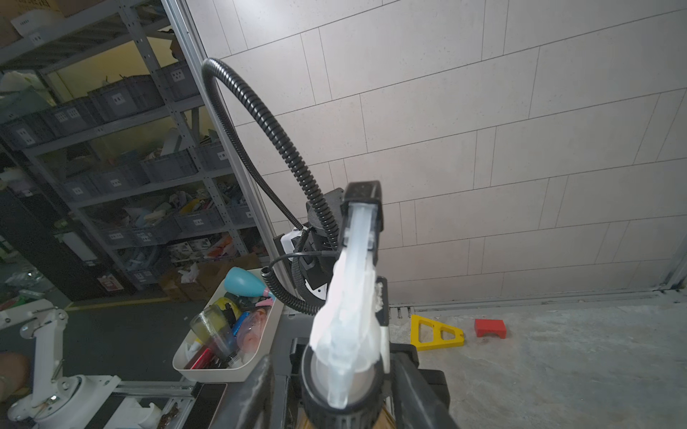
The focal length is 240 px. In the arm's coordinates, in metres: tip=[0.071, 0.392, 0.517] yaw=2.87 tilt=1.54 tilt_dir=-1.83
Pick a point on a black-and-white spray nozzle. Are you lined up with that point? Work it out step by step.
Black-and-white spray nozzle: at (349, 297)
Spot straight below the gripper: (334, 365)
Offset right in the picture ≈ 0.012 m
Offset up in the picture ≈ -0.001 m
Picture right, in the arm's axes = (cos(yaw), sin(yaw)) = (cos(2.87), sin(2.87)) = (-0.963, 0.268)
Picture up, in the arm's axes = (-sin(yaw), cos(yaw)) = (-0.268, -0.963)
Move = offset right · picture right + offset up · picture up = 0.012 · (-0.963, 0.268) + (-0.001) · (-0.268, -0.963) = (-0.011, 0.004) m
Target = tip + move = (0.071, 0.392) + (-0.011, 0.004) = (0.060, 0.396) m
Distance to move = √((-0.011)² + 0.004²) = 0.012 m
Lined up (within 0.02 m)? 0.012 < 0.02, so yes
